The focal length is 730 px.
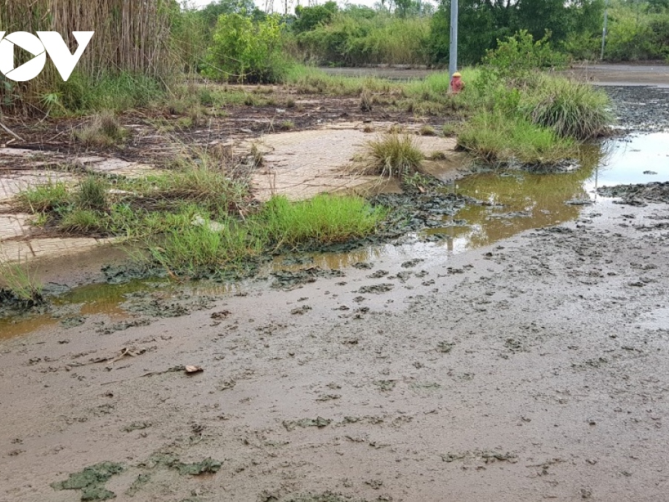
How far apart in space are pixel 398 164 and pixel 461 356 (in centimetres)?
394

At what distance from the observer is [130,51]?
1134 cm

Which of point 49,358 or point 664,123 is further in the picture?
point 664,123

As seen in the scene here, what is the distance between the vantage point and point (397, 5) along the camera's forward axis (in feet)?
126

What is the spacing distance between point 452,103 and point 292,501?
10982mm

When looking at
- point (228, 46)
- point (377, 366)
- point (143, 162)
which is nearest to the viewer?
point (377, 366)

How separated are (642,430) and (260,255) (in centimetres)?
286

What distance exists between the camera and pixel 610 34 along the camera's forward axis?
28843 millimetres

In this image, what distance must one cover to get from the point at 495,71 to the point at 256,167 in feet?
17.1

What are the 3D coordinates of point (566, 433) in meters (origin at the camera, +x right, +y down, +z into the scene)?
(0.87, 0.68, 2.70)

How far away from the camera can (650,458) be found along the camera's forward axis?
2520 mm

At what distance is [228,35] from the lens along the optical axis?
1733 centimetres

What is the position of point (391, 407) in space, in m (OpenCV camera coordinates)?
(0.23, 0.63, 2.93)

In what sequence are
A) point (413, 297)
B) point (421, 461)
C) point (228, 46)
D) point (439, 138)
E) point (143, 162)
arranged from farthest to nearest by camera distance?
point (228, 46), point (439, 138), point (143, 162), point (413, 297), point (421, 461)

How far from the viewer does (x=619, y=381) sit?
10.1 ft

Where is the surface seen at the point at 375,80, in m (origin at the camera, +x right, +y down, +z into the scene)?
(0.93, -3.83, 16.35)

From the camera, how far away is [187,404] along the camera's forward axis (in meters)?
2.98

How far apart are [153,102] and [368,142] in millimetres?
5161

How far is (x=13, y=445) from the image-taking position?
2.70 metres

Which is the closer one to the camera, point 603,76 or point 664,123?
point 664,123

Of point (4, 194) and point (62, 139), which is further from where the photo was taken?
point (62, 139)

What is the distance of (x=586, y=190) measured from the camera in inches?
277

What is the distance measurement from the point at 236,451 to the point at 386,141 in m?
4.94
